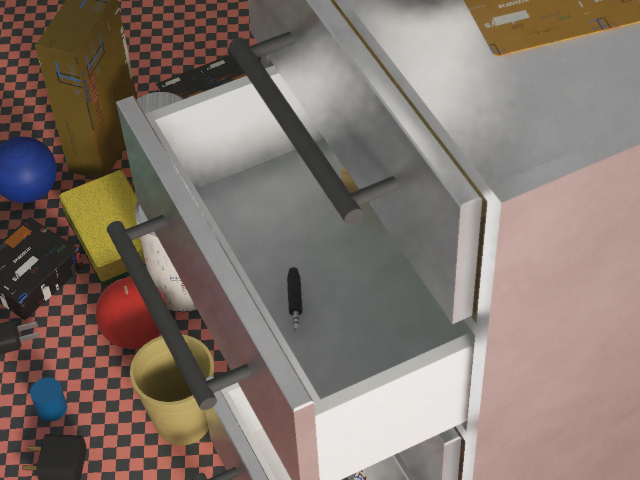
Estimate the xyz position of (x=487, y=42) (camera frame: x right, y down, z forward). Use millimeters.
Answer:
(86, -101, 709)

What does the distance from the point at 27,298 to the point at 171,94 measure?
237mm

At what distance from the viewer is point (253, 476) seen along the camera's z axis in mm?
1084

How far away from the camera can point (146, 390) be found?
1212 mm

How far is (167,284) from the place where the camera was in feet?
4.21

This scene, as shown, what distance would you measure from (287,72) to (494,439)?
253mm

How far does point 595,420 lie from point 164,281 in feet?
1.71

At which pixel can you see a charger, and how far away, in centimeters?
(59, 457), 119.8 centimeters

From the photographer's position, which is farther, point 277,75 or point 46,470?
point 46,470

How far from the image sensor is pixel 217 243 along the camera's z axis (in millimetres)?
796

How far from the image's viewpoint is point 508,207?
0.65 m

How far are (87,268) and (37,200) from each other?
4.21 inches

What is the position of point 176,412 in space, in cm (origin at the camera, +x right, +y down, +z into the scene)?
(-12.1, 14.5, 117.0)

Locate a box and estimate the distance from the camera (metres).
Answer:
(87, 82), 1.326 metres

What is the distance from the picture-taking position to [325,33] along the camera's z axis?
2.451 feet

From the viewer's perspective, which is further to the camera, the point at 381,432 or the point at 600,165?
the point at 381,432

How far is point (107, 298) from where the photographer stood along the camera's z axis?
1.26 metres

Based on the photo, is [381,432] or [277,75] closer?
[381,432]

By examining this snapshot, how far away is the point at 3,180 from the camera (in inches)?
53.82
